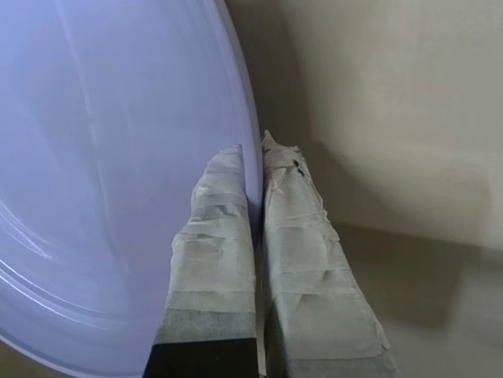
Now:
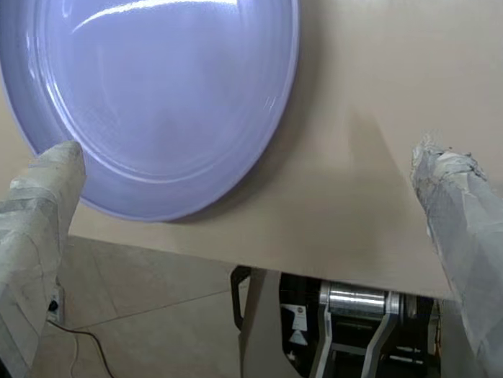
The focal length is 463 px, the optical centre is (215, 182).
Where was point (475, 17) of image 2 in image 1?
out of view
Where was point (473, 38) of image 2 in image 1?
out of view
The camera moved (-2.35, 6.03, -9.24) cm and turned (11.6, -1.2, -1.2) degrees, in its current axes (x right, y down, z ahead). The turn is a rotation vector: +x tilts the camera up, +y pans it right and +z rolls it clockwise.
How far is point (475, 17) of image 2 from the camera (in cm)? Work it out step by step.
Match in image 1: out of view, so can't triangulate
Depth by eye ≈ 18.2 cm
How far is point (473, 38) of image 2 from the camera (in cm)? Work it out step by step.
Match in image 1: out of view, so can't triangulate
Depth by eye ≈ 18.4 cm
